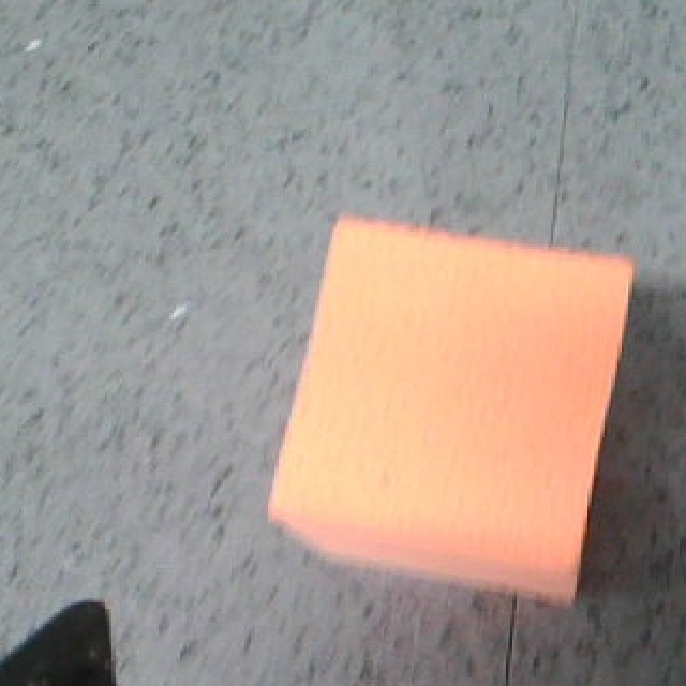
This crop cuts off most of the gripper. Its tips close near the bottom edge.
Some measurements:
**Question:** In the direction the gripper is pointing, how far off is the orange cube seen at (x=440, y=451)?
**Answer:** 8.3 centimeters.

